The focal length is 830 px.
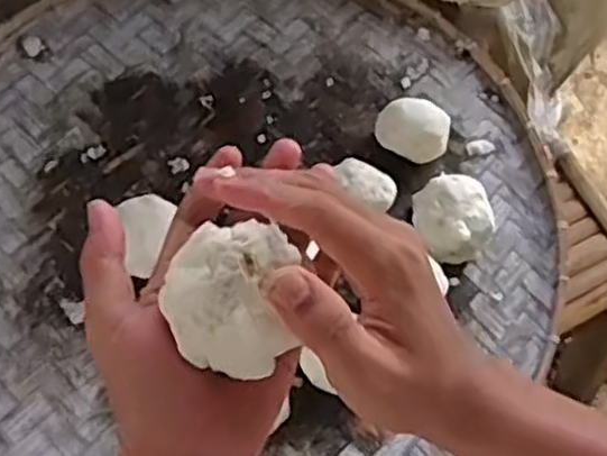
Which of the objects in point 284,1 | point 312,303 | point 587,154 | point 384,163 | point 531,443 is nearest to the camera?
point 312,303

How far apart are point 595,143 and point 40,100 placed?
3.713ft

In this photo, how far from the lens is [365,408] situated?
350mm

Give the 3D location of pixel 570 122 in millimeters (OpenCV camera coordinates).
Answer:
(551, -216, 1693)

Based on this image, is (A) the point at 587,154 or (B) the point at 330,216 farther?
(A) the point at 587,154

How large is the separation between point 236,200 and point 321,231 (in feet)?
0.128

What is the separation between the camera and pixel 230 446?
0.386m

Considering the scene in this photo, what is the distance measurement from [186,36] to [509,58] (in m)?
0.409

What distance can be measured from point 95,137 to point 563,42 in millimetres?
662

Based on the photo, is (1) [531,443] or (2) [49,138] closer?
(1) [531,443]

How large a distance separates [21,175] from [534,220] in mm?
560

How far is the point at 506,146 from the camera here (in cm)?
93.2

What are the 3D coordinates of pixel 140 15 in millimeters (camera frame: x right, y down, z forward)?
(-194, -254, 990)

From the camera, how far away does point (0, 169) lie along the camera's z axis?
2.969 ft

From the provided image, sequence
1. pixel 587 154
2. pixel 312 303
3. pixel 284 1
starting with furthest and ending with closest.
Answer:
pixel 587 154, pixel 284 1, pixel 312 303

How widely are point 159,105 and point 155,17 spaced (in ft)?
0.405

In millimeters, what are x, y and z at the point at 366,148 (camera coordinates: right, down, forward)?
(68, -86, 898)

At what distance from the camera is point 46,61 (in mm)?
961

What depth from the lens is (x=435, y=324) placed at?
35.9 cm

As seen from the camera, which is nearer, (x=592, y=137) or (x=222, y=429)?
(x=222, y=429)

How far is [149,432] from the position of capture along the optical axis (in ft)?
1.241

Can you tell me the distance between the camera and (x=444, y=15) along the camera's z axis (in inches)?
39.74

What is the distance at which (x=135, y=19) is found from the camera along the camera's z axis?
0.987 meters
